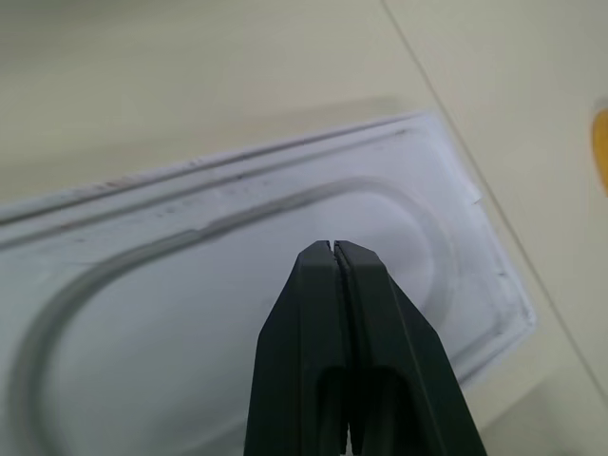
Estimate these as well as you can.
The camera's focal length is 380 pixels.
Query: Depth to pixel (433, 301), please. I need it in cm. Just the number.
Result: 13.8
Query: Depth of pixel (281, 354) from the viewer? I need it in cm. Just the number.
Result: 6.1
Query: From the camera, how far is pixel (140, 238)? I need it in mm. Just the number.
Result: 102
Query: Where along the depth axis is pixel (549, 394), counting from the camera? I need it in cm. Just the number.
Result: 16.5
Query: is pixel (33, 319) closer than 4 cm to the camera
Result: No
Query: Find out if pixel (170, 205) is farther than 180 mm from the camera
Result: No
